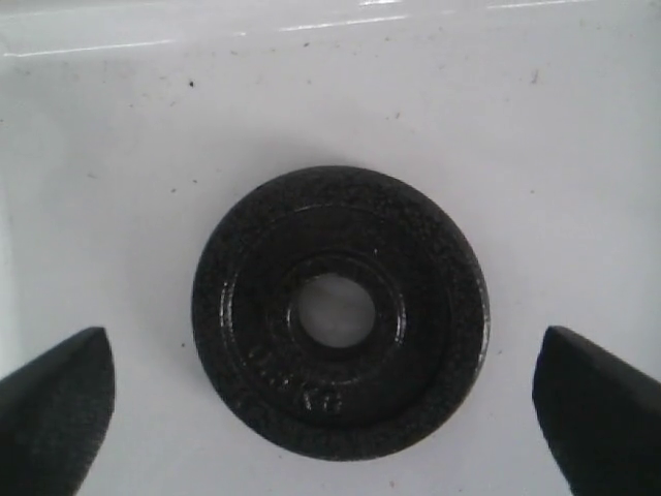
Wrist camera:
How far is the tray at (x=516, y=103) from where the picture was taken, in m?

0.158 meters, roughly.

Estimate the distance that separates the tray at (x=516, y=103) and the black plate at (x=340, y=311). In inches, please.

Around 3.4 inches, point to point.

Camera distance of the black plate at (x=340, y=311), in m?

The black plate at (x=340, y=311) sits about 0.170 meters away.

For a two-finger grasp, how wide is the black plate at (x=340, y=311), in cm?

I'd say 9.2 centimeters.

